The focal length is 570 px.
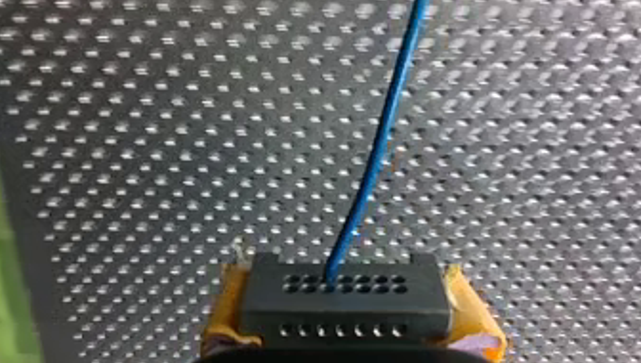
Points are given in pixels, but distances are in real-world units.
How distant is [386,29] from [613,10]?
14.0 cm

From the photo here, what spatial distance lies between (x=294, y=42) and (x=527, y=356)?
1.112 ft

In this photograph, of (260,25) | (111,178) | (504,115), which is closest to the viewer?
(260,25)

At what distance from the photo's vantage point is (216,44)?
0.367 meters

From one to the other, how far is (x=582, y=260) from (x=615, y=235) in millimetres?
30

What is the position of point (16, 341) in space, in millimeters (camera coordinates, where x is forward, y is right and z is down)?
(488, -256, 134)

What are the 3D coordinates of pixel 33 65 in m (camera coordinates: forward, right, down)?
(0.374, -0.182, -0.073)

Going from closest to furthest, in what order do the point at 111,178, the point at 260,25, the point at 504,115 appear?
the point at 260,25 → the point at 504,115 → the point at 111,178

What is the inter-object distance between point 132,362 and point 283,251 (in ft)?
0.583

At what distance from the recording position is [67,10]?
0.357 m

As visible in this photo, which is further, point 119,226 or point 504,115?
point 119,226

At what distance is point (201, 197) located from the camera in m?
0.420

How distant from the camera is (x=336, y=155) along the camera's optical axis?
0.407 meters

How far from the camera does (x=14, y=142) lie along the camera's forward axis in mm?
400

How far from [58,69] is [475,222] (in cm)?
30.8

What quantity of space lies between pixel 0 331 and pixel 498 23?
1.490 feet

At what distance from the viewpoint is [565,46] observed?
0.367m

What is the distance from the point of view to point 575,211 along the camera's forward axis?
0.428 m

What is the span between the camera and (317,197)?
42.1 cm

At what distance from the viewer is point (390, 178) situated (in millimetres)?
412

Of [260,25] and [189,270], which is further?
[189,270]

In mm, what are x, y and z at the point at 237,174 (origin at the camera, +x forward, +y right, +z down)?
(411, -59, -5)

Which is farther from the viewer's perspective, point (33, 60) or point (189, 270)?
point (189, 270)
